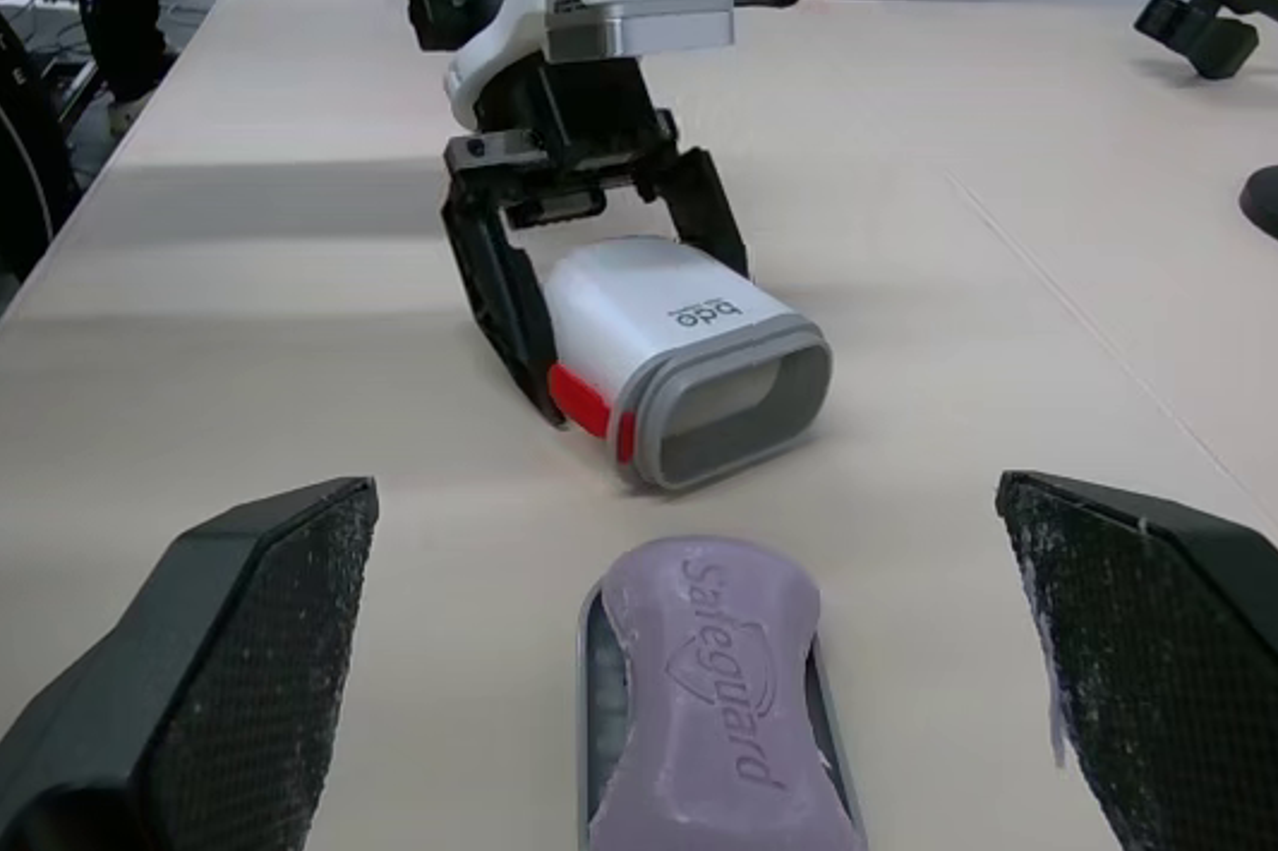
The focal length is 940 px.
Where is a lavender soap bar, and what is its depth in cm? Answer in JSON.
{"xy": [725, 842], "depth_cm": 16.9}
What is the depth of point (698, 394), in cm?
26.8
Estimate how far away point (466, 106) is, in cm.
32.8
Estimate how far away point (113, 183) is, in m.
0.454
